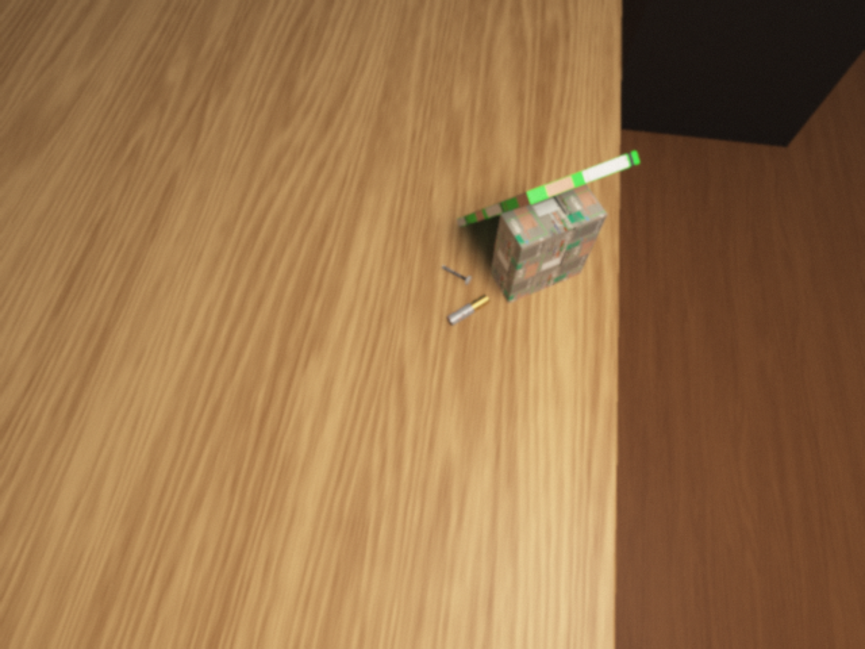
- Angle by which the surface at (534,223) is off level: 0 degrees
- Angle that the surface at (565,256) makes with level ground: 90 degrees
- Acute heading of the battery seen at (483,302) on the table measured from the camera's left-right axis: 34 degrees
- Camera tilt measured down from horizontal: 65 degrees
